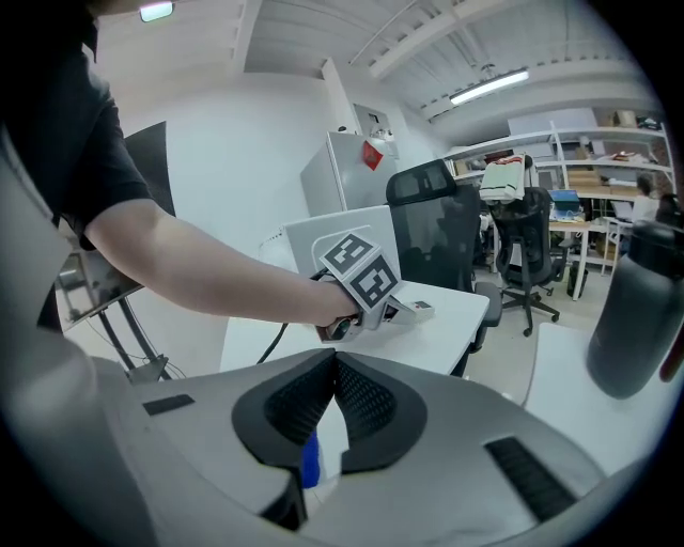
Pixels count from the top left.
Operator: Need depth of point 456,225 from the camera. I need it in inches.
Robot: 23.5 in.
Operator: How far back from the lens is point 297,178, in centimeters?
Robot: 118.5 cm.
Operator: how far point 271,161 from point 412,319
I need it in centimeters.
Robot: 139.0 cm.
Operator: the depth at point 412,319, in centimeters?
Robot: 28.7 cm.
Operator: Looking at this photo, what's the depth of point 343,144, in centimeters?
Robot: 76.6 cm.
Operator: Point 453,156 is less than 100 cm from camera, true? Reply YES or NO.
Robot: NO.
